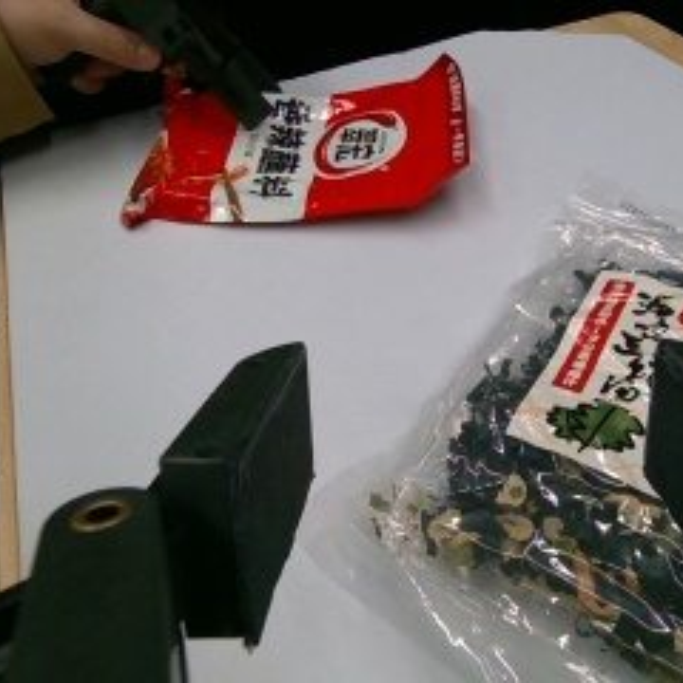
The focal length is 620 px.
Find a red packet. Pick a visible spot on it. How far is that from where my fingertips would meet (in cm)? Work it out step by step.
Where the fingertips would meet: pixel (477, 378), depth: about 11.2 cm
Red packet: pixel (351, 152), depth: about 40.7 cm
Ahead = object depth - fingertip depth = 40.7 - 11.2 = 29.5 cm
Right of the fingertips: about -6.0 cm
Down from the fingertips: about -13.1 cm
Distance = sqrt(ahead^2 + right^2 + down^2) = sqrt(29.5^2 + (-6.0)^2 + (-13.1)^2) = 32.8 cm
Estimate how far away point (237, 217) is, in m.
0.368
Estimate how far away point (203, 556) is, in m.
0.069
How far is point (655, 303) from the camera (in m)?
0.291
